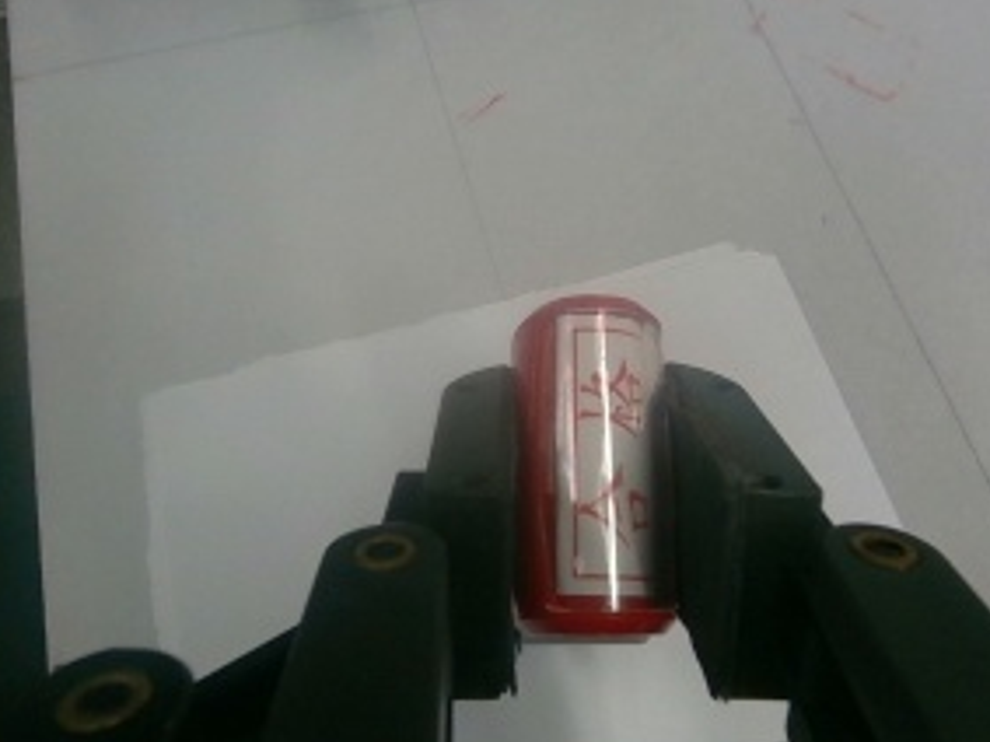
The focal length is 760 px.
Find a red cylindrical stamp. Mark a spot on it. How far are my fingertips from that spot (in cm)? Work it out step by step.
Where the fingertips would meet: at (579, 446), depth ≈ 11.2 cm
Red cylindrical stamp: at (585, 344), depth ≈ 9.7 cm
Ahead = object depth - fingertip depth = 9.7 - 11.2 = -1.5 cm
Right of the fingertips ≈ 0.0 cm
Down from the fingertips ≈ -1.4 cm
Straight-line distance = sqrt(ahead^2 + right^2 + down^2) = sqrt((-1.5)^2 + 0.0^2 + (-1.4)^2) = 2.1 cm
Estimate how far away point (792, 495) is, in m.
0.074
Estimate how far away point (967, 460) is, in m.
0.167
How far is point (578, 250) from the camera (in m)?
0.183
